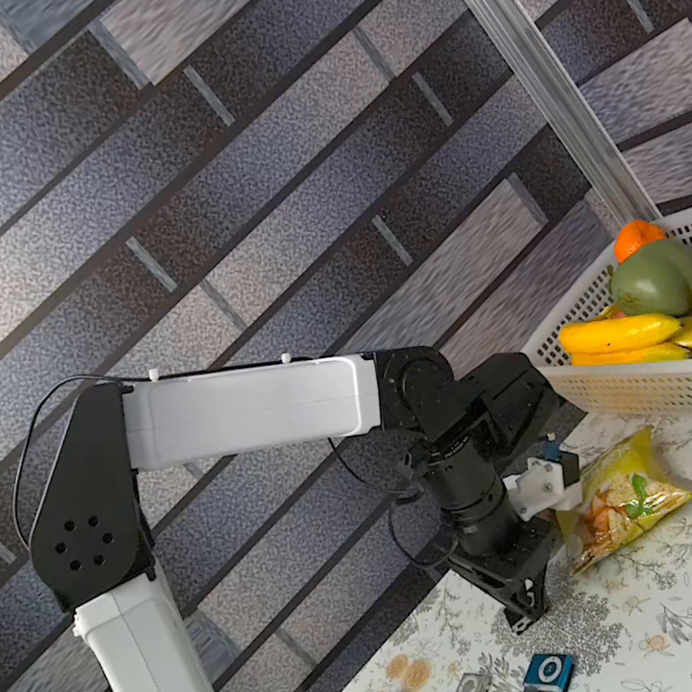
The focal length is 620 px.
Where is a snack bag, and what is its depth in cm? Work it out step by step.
Pixel: (633, 493)
Edges: (590, 466), (637, 538)
Span in the image = √((637 − 590)² + (538 − 466)²) = 86 px
True span ≈ 7.8 cm
Depth = focal length × true span / span in the image = 620 × 7.8 / 86 = 56.2 cm
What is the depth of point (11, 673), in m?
0.70
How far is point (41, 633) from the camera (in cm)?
71.0
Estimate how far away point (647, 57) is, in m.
0.69
